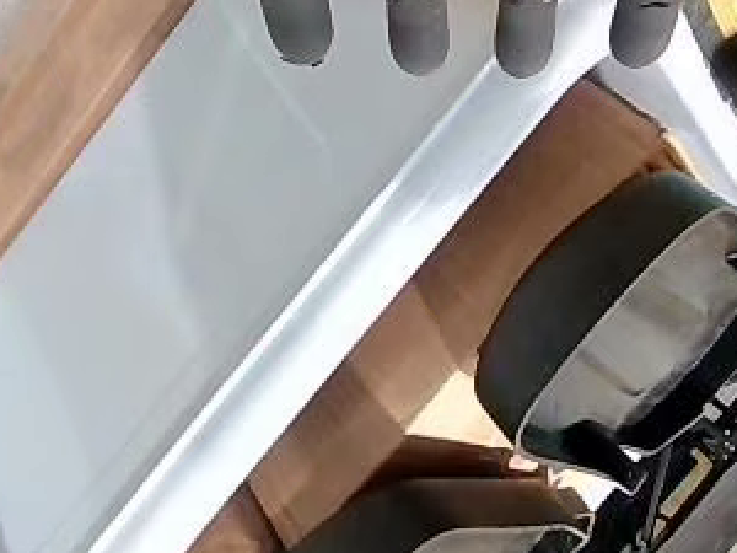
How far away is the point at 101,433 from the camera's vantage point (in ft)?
1.204

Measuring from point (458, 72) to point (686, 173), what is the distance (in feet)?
0.326

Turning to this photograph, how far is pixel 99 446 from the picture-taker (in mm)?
364

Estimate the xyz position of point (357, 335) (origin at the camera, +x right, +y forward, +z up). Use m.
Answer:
(-0.003, 0.277, -0.021)

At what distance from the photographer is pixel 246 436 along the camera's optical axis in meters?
0.287

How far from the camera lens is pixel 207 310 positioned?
346 millimetres

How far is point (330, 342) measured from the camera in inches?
10.90

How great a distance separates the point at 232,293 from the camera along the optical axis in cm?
33.9

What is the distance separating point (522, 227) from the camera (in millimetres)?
296

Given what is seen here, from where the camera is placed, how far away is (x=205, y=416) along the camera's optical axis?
12.26 inches

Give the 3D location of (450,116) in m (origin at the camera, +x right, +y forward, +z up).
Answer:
(0.032, 0.276, 0.061)

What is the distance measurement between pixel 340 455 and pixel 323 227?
3.75 inches

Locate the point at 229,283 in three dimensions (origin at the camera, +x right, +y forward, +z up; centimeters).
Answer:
(-6.0, 34.3, -0.3)

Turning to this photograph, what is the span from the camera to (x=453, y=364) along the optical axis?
308 millimetres
